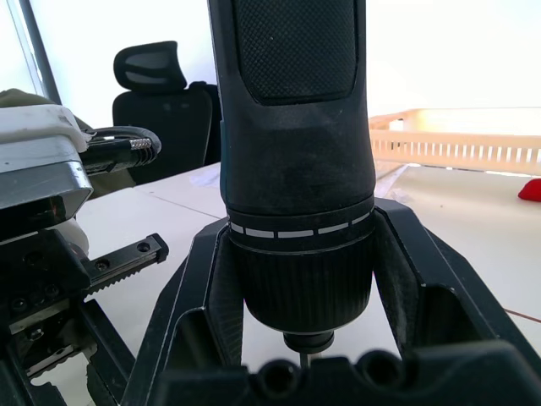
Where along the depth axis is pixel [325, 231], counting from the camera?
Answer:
7.2cm
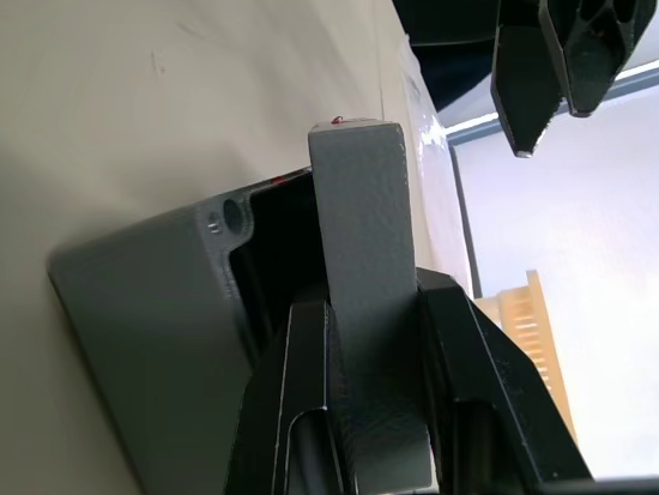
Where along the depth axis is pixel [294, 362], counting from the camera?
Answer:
7.2cm
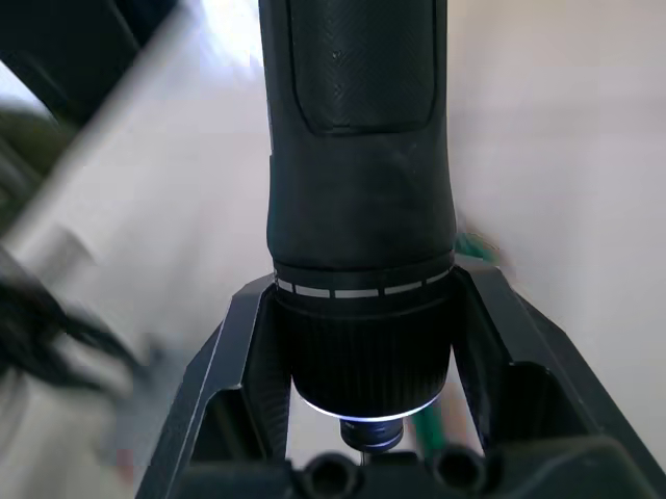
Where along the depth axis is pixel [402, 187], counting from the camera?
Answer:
7.0cm
